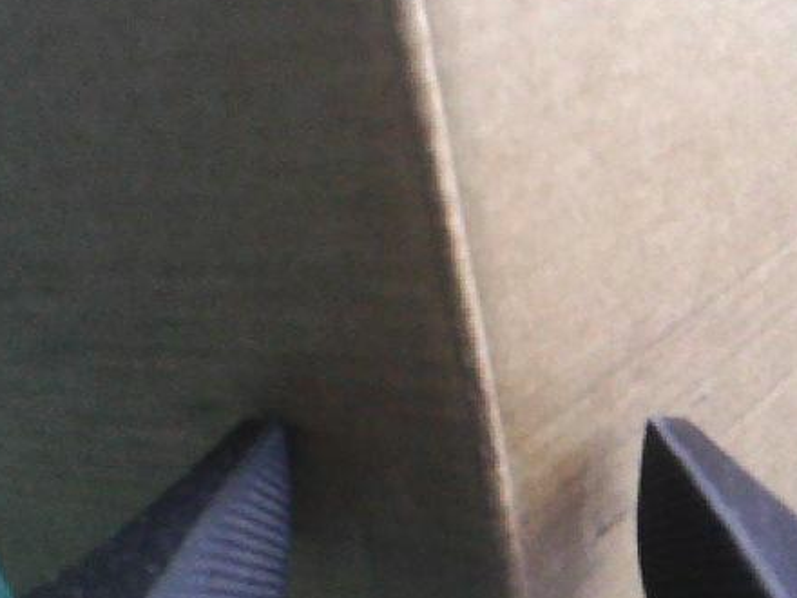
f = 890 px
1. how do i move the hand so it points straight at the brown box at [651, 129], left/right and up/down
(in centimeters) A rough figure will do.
3 centimetres to the right / 4 centimetres up.
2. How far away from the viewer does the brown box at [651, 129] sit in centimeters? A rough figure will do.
13 centimetres.
